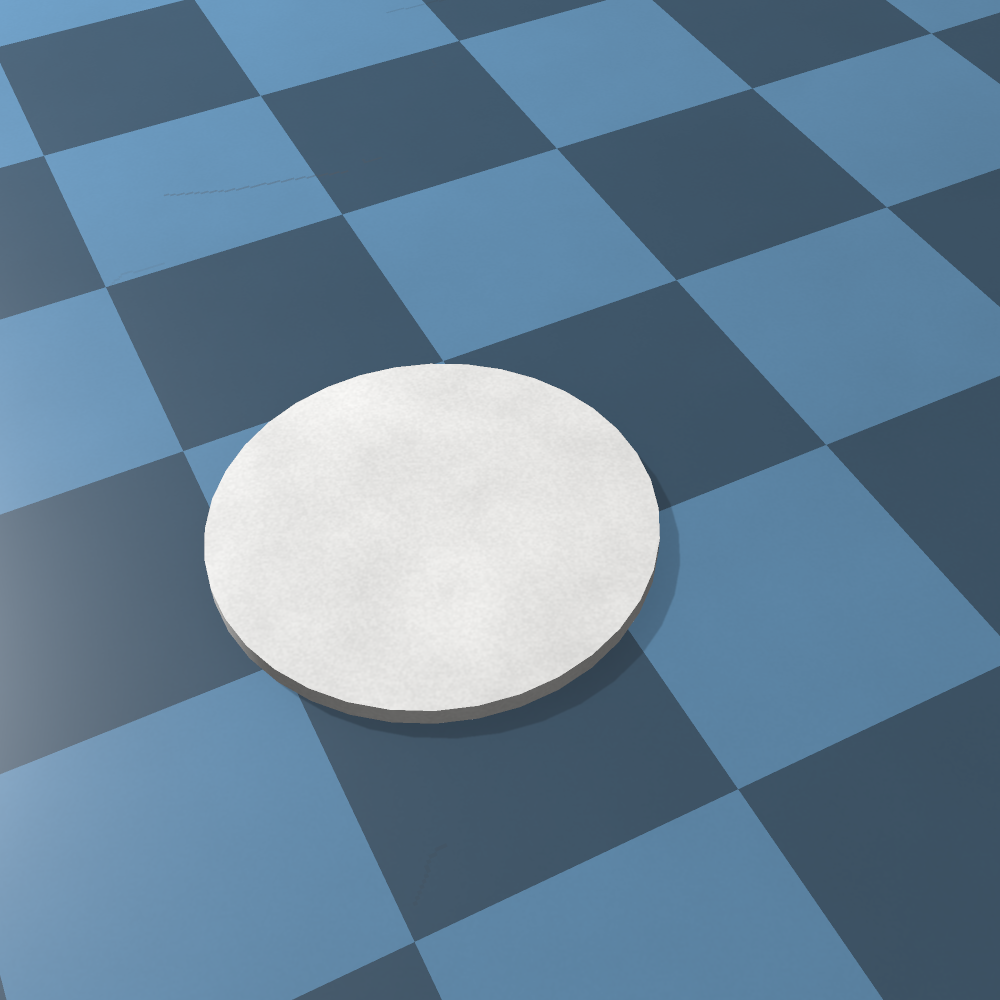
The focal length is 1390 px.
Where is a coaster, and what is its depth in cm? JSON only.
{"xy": [432, 543], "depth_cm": 26.4}
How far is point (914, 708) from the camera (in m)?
0.24
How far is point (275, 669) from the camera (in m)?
0.24
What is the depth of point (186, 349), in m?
0.31
